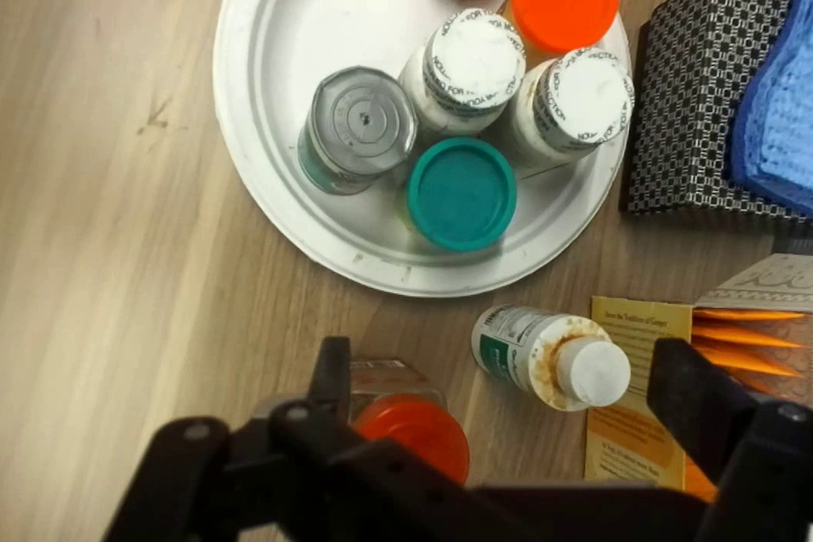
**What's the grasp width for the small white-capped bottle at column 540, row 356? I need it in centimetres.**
3.7 centimetres

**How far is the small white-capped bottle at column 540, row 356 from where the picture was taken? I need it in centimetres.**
23.7 centimetres

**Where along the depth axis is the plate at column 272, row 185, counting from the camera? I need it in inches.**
10.6 inches

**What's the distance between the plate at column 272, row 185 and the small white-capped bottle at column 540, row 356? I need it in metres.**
0.146 metres

